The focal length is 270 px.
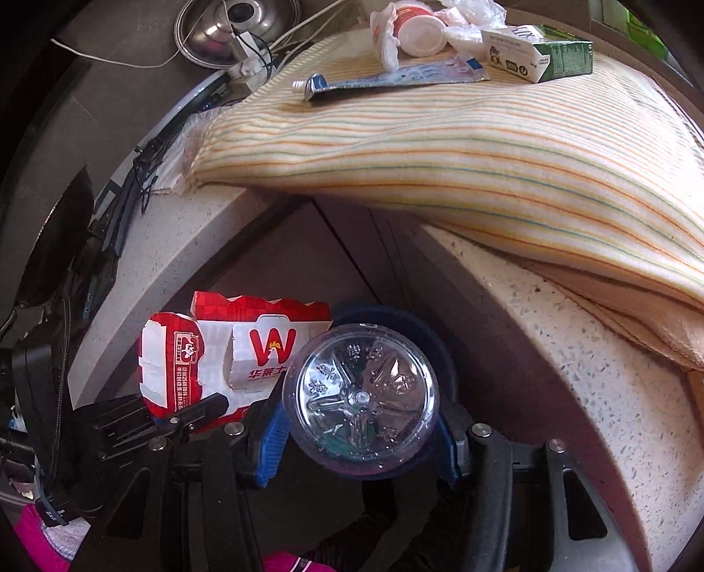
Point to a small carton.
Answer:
[536,60]

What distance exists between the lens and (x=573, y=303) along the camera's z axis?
0.303ft

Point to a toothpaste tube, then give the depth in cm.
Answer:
(396, 79), 16.4 cm

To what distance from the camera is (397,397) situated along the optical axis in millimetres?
91

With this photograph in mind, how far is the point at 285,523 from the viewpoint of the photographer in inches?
28.41

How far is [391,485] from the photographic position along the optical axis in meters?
0.68

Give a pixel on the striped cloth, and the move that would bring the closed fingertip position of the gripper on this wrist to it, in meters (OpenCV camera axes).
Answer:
(484, 144), offset (0.058, -0.110, -0.032)

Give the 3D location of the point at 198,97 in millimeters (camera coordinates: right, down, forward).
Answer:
(-270, -360, 305)

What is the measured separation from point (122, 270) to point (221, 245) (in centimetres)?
16.8

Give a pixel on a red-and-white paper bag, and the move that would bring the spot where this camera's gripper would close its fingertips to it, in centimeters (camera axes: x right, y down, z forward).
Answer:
[228,352], offset (-8.5, -0.5, 3.7)

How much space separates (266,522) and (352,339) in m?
1.08

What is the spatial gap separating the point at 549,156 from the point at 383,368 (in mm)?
116

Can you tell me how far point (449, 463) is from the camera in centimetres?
6.8

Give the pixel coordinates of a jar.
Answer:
(418,33)

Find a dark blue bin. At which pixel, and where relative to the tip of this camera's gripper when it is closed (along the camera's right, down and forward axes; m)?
[396,319], offset (0.059, -0.017, 0.259)

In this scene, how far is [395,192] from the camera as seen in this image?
121mm

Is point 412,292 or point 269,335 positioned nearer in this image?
point 269,335

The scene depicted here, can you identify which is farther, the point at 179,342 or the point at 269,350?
the point at 269,350

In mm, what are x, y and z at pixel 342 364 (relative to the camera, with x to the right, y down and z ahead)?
(-4, 22, 98)

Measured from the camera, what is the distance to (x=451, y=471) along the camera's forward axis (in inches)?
2.55

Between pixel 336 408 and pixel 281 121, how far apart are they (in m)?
0.22

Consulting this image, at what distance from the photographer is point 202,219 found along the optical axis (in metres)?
0.20

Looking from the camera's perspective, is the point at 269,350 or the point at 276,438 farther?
the point at 269,350
